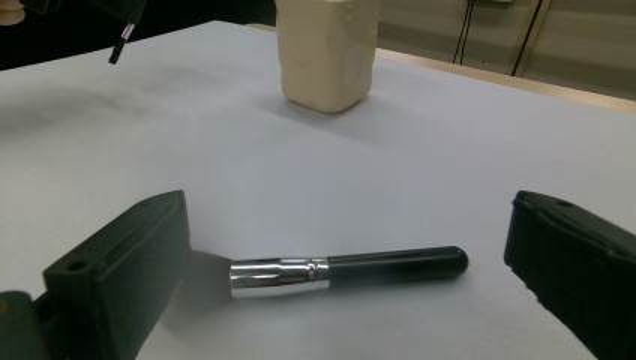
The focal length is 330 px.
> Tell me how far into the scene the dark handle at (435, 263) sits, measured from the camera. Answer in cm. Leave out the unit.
17.7
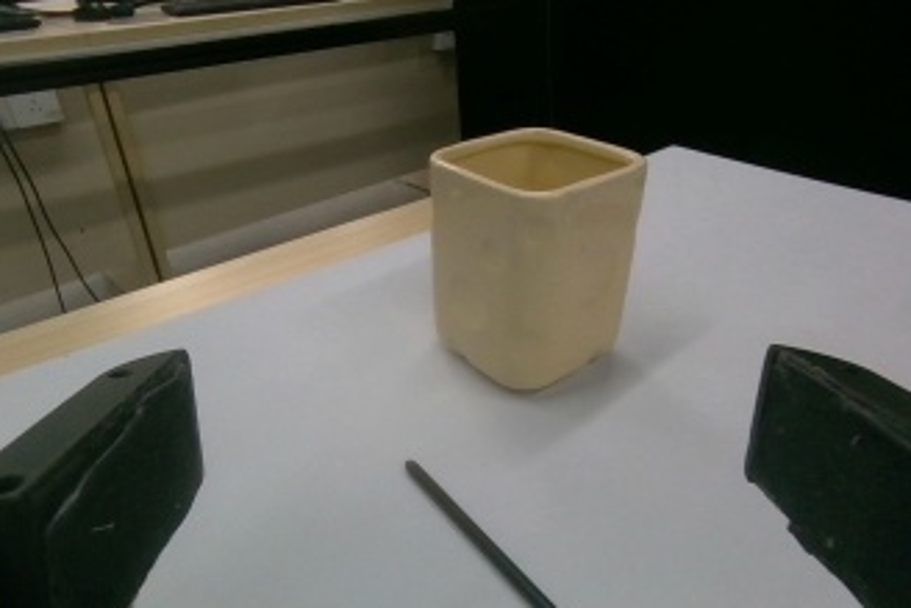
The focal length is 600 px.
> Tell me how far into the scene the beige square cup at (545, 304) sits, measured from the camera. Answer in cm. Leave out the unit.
27.1
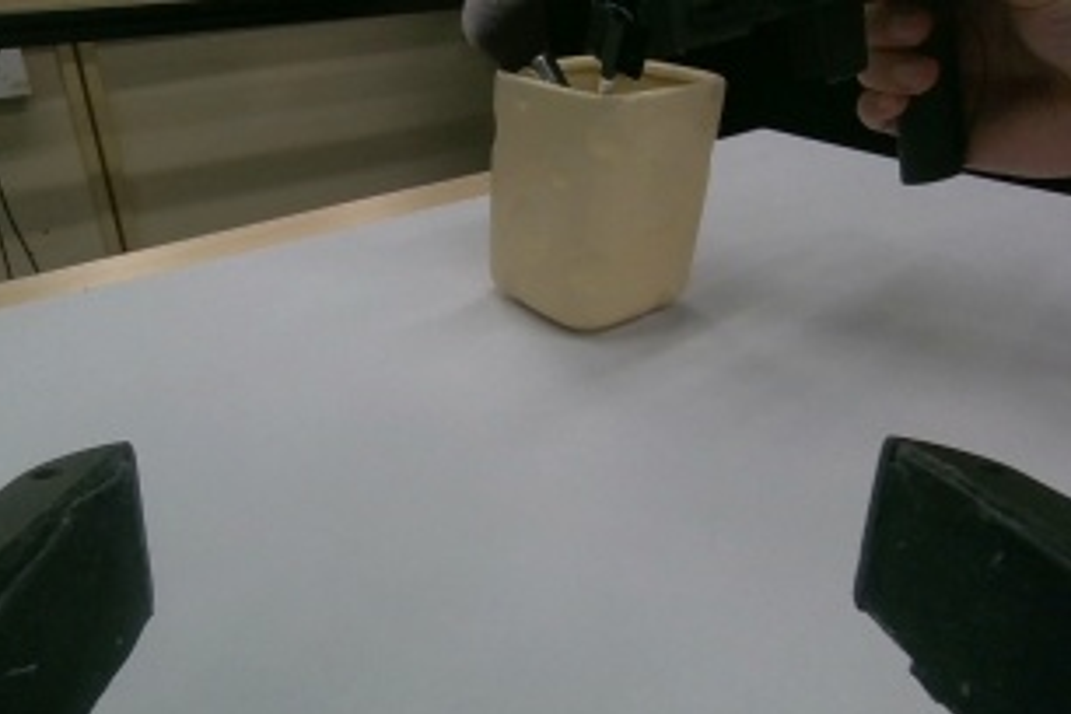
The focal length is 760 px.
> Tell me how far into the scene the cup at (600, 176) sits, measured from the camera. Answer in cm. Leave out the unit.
31.5
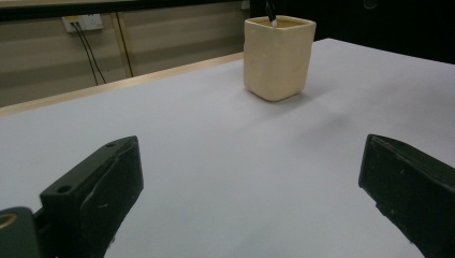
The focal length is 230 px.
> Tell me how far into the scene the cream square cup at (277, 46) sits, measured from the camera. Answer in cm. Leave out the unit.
30.5
